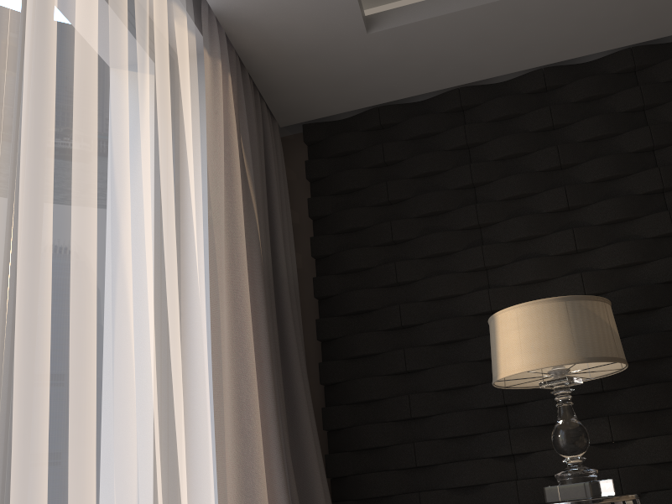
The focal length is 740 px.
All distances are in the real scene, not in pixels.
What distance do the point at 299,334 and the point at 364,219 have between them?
613 millimetres

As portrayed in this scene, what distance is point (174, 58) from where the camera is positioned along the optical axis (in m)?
2.51

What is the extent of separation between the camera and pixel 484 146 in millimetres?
3351

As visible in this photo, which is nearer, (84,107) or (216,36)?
(84,107)

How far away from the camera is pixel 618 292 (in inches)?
115

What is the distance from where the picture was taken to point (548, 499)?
2319 mm

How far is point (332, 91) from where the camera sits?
3456 mm

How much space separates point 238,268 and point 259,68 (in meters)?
1.02

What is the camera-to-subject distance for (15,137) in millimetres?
1549

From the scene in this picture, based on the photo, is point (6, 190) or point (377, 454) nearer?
point (6, 190)

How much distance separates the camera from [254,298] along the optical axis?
273 centimetres

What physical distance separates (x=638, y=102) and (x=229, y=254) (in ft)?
6.15

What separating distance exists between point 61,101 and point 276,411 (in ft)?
4.25

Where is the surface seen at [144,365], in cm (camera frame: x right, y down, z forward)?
(-48, 29, 195)

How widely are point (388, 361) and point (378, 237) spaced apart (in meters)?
0.58

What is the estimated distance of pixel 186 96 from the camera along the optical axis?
2.50 meters

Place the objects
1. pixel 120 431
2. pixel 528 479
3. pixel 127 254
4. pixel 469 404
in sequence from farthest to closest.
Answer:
pixel 469 404 > pixel 528 479 > pixel 127 254 > pixel 120 431

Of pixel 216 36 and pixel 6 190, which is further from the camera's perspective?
pixel 216 36

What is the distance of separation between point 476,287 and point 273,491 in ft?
4.08

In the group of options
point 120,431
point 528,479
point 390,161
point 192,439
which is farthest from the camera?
point 390,161

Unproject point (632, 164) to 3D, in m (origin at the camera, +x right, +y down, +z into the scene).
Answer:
(1.27, -0.38, 3.07)

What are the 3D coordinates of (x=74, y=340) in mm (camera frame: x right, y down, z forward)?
(-536, 184, 1597)

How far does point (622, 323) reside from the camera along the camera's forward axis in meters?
2.90
